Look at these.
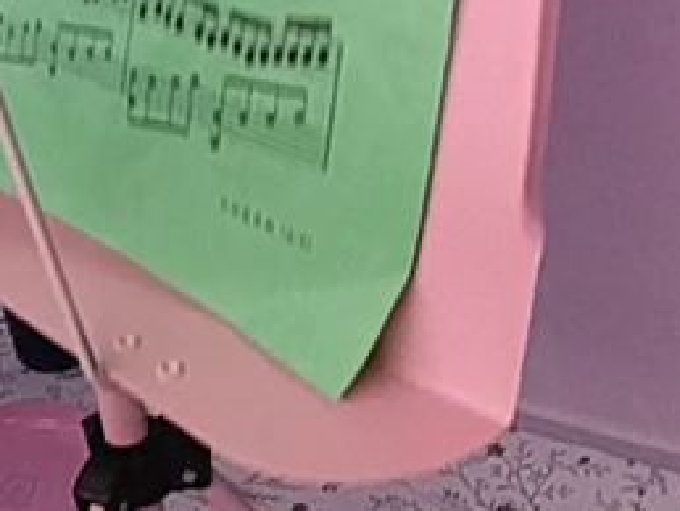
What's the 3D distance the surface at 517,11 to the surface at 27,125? Approximately 12.7 centimeters.
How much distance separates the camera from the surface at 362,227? Roughly 14.9 centimeters.
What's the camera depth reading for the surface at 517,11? Close to 12.3 centimeters.
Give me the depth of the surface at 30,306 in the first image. About 18.0 centimeters from the camera.
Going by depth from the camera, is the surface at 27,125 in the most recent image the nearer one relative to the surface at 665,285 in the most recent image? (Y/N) Y
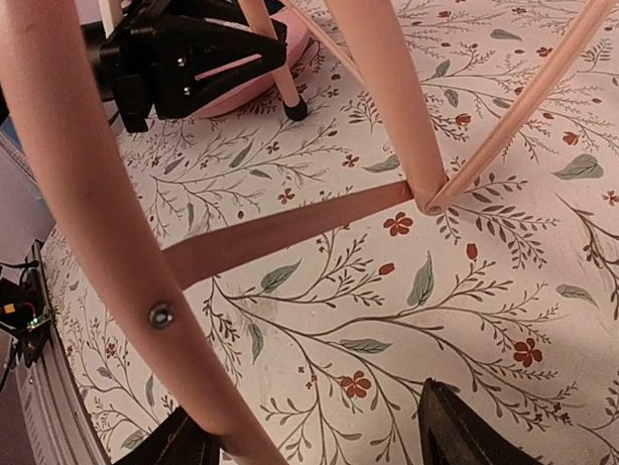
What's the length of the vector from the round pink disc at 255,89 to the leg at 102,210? Roughly 32.8 centimeters.
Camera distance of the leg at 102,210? The depth is 4.3 centimeters.
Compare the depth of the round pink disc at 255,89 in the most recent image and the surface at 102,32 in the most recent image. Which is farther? the round pink disc at 255,89 in the most recent image
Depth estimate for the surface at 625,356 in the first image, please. Around 75.3 centimeters.
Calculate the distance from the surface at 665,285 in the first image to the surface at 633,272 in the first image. I'd say 2.9 centimeters.
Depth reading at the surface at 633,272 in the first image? Maybe 71.6 centimeters.
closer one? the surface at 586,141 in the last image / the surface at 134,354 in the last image The surface at 586,141 in the last image sits closer.
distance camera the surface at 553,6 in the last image It's about 22.8 centimeters away.
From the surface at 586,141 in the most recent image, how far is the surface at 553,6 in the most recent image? 19.1 centimeters or so.
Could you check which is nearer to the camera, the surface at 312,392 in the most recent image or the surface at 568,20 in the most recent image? Looks like the surface at 312,392 in the most recent image.
